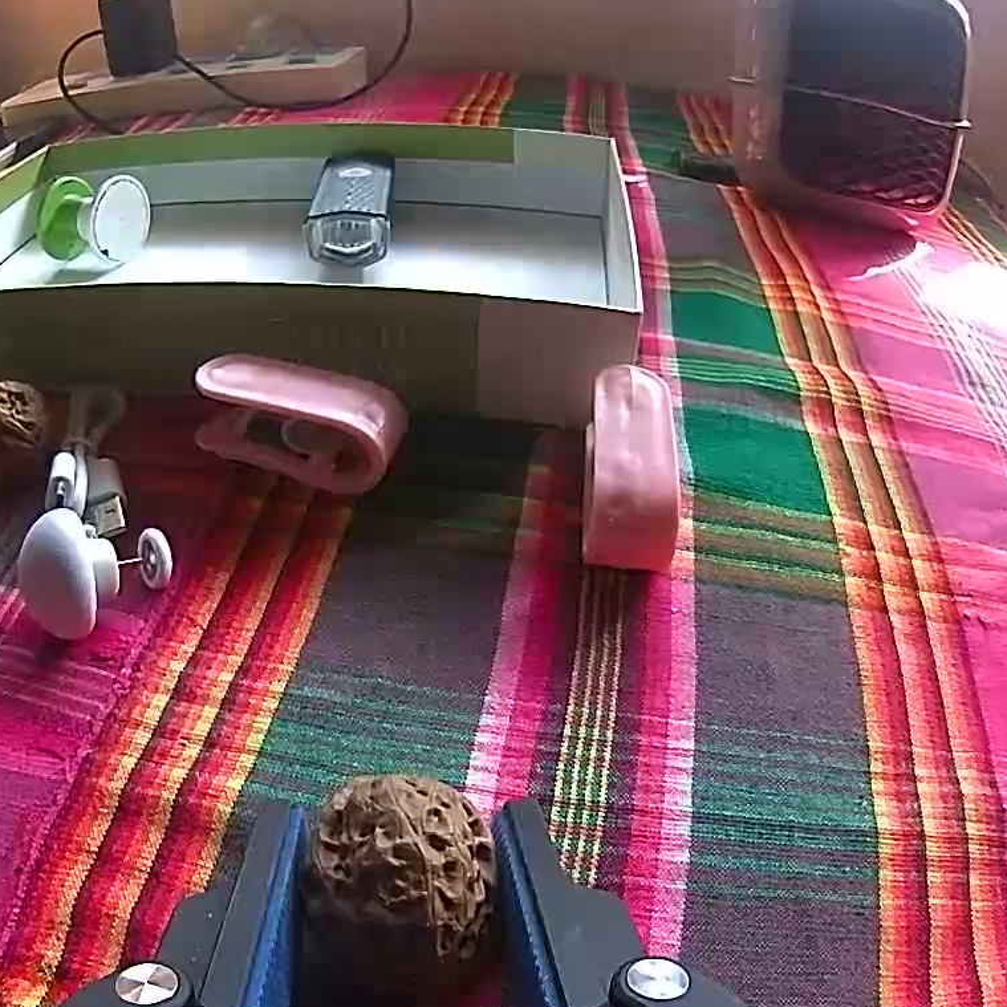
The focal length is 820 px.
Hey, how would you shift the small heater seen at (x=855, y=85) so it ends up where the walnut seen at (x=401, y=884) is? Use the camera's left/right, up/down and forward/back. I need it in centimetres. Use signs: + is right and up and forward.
-20.0, -26.5, -15.4
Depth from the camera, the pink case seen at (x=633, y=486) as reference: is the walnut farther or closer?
closer
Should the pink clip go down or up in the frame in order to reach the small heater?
up
